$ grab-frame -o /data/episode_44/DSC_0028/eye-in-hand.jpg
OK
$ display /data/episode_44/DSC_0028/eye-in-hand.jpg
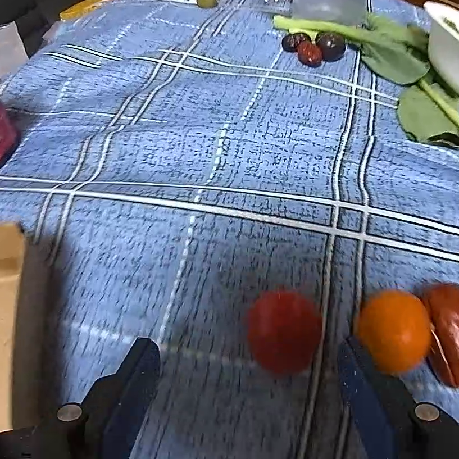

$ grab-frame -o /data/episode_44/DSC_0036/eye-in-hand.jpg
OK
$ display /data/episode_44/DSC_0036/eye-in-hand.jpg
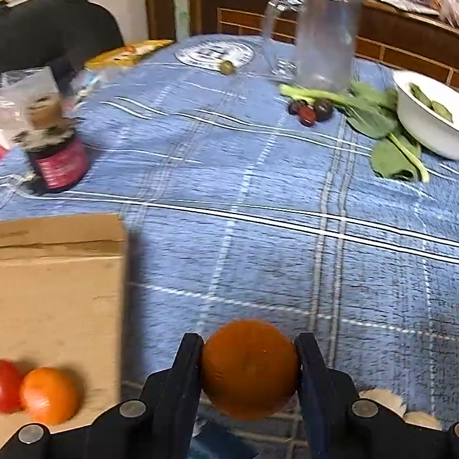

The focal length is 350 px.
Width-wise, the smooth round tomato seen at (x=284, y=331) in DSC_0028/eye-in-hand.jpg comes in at 28 millimeters.
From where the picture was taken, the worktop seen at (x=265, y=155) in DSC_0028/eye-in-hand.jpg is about 195 millimeters away.
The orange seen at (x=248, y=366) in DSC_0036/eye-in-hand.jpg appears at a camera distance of 100 millimeters.
